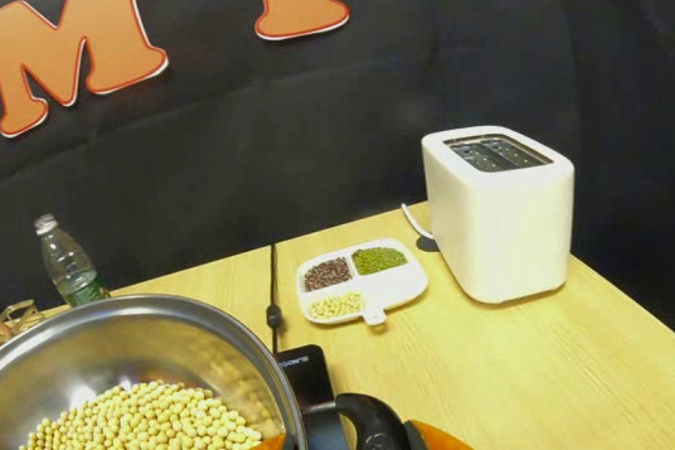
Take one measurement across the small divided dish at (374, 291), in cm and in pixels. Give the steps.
True span ≈ 15.8 cm
Edges: (299, 302), (423, 270)
Span in the image = √((423 − 299)² + (302 − 270)²) = 128 px
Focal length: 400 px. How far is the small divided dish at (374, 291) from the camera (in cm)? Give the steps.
Distance = focal length × true span ÷ span in the image = 400 × 15.8 ÷ 128 = 49.4 cm
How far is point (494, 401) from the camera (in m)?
0.304
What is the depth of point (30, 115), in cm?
52.8
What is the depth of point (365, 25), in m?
0.593
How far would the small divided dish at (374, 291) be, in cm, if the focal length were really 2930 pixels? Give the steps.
Distance = focal length × true span ÷ span in the image = 2930 × 15.8 ÷ 128 = 361.7 cm
